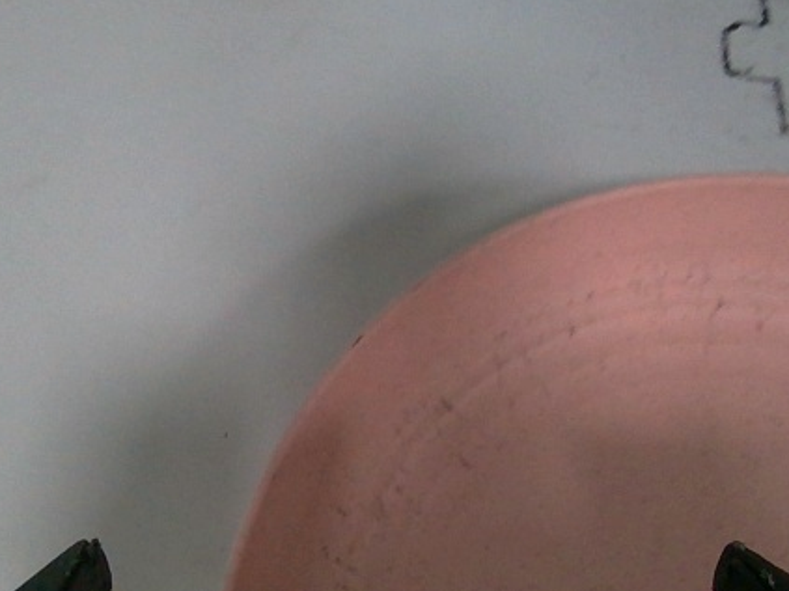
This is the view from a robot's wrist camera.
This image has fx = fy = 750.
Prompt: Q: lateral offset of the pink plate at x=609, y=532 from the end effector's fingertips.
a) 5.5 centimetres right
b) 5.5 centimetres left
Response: a

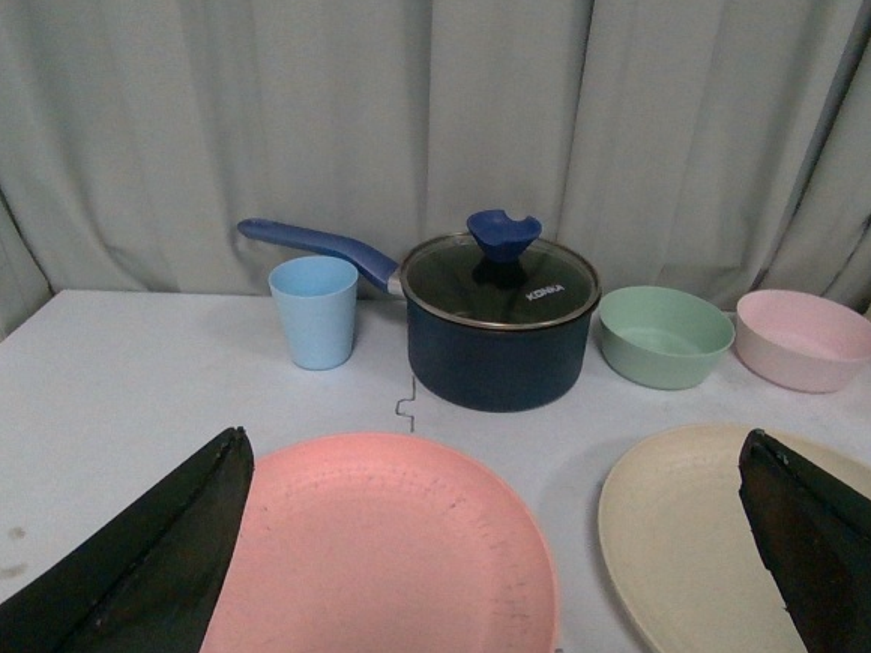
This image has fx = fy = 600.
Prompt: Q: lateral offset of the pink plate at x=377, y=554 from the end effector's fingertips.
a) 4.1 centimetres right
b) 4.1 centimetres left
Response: b

